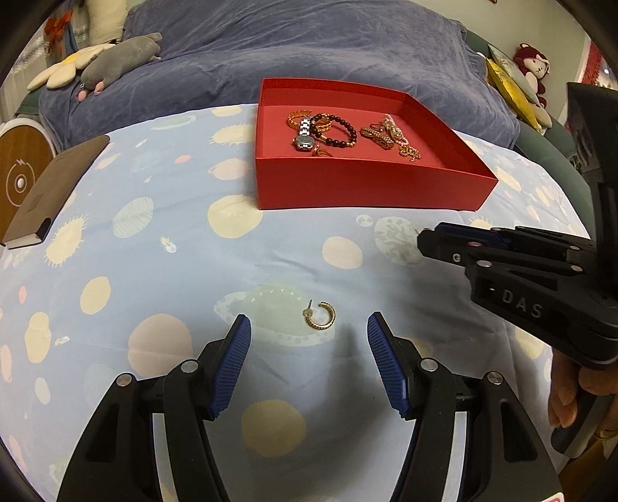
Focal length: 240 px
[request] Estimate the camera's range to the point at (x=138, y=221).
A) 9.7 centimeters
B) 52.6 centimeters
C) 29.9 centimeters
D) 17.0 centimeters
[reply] D
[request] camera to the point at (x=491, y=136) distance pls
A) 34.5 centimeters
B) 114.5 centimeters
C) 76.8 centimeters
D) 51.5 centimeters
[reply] C
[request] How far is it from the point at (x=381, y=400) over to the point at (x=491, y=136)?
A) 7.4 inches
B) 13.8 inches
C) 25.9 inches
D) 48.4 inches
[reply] D
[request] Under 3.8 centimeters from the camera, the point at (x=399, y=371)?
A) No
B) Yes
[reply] A
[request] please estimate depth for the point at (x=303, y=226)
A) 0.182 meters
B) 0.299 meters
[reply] A
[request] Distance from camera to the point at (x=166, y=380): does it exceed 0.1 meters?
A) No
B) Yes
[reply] A
